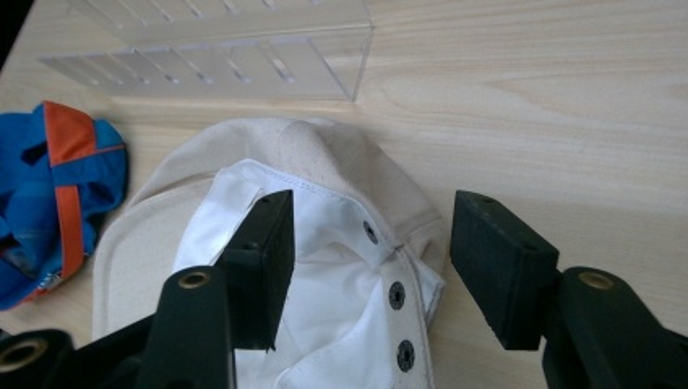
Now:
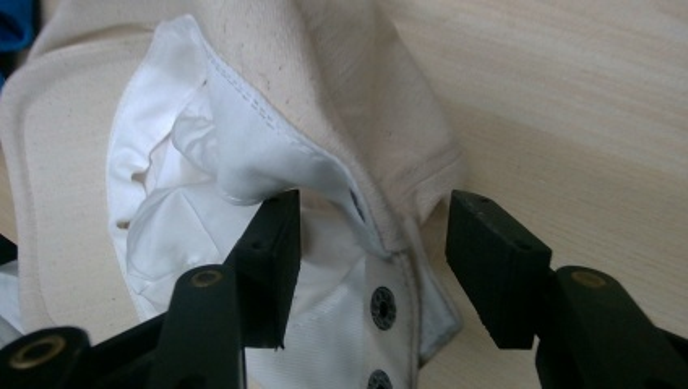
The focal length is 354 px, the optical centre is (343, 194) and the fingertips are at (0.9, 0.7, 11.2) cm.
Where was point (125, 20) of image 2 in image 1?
[197, 171]
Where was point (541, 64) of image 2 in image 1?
[481, 152]
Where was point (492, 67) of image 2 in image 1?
[449, 160]
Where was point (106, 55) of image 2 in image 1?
[180, 197]
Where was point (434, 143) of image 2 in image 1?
[417, 209]
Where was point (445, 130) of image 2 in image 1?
[424, 201]
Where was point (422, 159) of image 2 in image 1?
[411, 218]
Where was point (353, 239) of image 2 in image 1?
[370, 274]
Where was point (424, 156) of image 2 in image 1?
[412, 216]
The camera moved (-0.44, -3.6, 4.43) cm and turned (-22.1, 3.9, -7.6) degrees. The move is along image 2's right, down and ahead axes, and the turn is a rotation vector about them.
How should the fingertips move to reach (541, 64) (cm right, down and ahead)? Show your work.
Same point in image 1: (481, 152)
Lens distortion: small
Corrected for the turn = (481, 152) rotated by (22.1, -3.9, 7.6) degrees = (483, 23)
Parallax in x = 483 - 541 = -58 px
Pixels from centre = 483 - 343 = 140 px
Depth = (focal length × move right - pixels from centre × move ahead) / parallax = (354 × (-0.44) - 140 × 4.43) / (-58) = (-155.76 - 620.2) / (-58) = -775.96 / (-58) = 13.4 cm
Right of the camera = (x - centre x) × depth / focal length = (541 - 343) × 13.4 / 354 = 7.5 cm
Down from the camera = (y - centre y) × depth / focal length = (64 - 194) × 13.4 / 354 = -4.9 cm
From the fingertips = (right, down, depth) - fingertips = (7.5, -4.9, 13.4) - (0.9, 0.7, 11.2) = (6.6, -5.6, 2.2) cm
Between the fingers? no
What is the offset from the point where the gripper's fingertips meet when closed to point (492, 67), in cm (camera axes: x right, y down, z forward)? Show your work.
Same point in image 1: (449, 160)
Lens distortion: small
Corrected for the turn = (449, 160) rotated by (22.1, -3.9, 7.6) degrees = (447, 27)
Parallax in x = 447 - 492 = -45 px
Pixels from centre = 447 - 343 = 104 px
Depth = (focal length × move right - pixels from centre × move ahead) / parallax = (354 × (-0.44) - 104 × 4.43) / (-45) = (-155.76 - 460.72) / (-45) = -616.48 / (-45) = 13.7 cm
Right of the camera = (x - centre x) × depth / focal length = (492 - 343) × 13.7 / 354 = 5.8 cm
Down from the camera = (y - centre y) × depth / focal length = (67 - 194) × 13.7 / 354 = -4.9 cm
From the fingertips = (right, down, depth) - fingertips = (5.8, -4.9, 13.7) - (0.9, 0.7, 11.2) = (4.9, -5.6, 2.5) cm
Between the fingers? no
